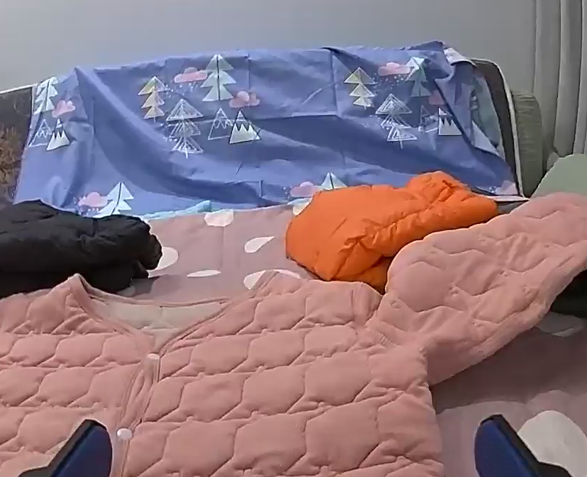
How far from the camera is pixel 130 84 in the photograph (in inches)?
47.08

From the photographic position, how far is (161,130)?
118.4cm

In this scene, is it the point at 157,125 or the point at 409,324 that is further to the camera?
the point at 157,125

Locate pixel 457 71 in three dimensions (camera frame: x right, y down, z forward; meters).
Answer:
(0.500, -0.530, 1.220)

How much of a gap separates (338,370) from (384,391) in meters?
0.04

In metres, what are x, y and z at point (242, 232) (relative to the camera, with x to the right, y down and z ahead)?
(-0.105, -0.014, 0.892)

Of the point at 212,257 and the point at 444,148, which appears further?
the point at 444,148

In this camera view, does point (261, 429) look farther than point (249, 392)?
No

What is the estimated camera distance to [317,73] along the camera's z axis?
122.0cm

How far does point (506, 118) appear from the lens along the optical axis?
1240 millimetres

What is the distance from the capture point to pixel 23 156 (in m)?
1.13

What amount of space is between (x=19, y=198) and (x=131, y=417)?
1038mm

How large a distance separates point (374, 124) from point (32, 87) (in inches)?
42.78

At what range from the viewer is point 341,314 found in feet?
1.34

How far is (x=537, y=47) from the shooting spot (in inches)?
54.40

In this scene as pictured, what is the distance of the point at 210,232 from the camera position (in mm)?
895

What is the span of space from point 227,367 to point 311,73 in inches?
41.46

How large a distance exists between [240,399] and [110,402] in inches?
4.32

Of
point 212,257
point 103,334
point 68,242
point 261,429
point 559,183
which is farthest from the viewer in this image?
point 559,183

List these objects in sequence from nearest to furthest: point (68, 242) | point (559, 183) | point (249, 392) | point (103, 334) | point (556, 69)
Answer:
point (249, 392)
point (103, 334)
point (68, 242)
point (559, 183)
point (556, 69)

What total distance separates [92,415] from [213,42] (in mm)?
1264

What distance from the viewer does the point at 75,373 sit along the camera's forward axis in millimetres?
347

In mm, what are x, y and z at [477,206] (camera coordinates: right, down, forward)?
(211, -41, 473)
